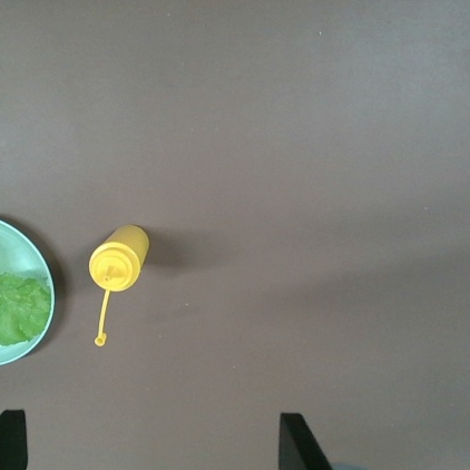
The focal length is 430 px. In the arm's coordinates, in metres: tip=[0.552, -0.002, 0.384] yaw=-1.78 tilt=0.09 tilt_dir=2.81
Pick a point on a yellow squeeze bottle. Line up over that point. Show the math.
Yellow squeeze bottle: pixel (117, 261)
Where the gripper would land: (176, 250)
Gap right in the picture ≈ -0.051 m
Gap up in the picture ≈ 0.016 m (as if seen from straight overhead; perspective puts the point's pixel below the landing spot)
Picture right, in the arm's axes = (cos(yaw), sin(yaw)) = (cos(-1.78), sin(-1.78)) = (-0.208, -0.978)
Picture up, in the arm's axes = (-sin(yaw), cos(yaw)) = (0.978, -0.208)
Move = gap right · picture right + gap up · picture up = -0.051 · (-0.208, -0.978) + 0.016 · (0.978, -0.208) = (0.026, 0.047) m
Goal = tip + move = (0.552, -0.002) + (0.026, 0.047) = (0.578, 0.045) m
Length of the move = √(0.026² + 0.047²) = 0.054 m
Lined up before the move (within 0.02 m)? 0.054 ≥ 0.02, so no
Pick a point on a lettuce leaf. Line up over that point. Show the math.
Lettuce leaf: pixel (2, 305)
Where the gripper would land: (176, 250)
Gap right in the picture ≈ -0.221 m
Gap up in the picture ≈ -0.065 m
Picture right, in the arm's axes = (cos(yaw), sin(yaw)) = (cos(-1.78), sin(-1.78)) = (-0.208, -0.978)
Picture up, in the arm's axes = (-sin(yaw), cos(yaw)) = (0.978, -0.208)
Move = gap right · picture right + gap up · picture up = -0.221 · (-0.208, -0.978) + (-0.065) · (0.978, -0.208) = (-0.018, 0.230) m
Goal = tip + move = (0.552, -0.002) + (-0.018, 0.230) = (0.534, 0.228) m
Length of the move = √((-0.018)² + 0.230²) = 0.231 m
Lined up before the move (within 0.02 m)? 0.231 ≥ 0.02, so no
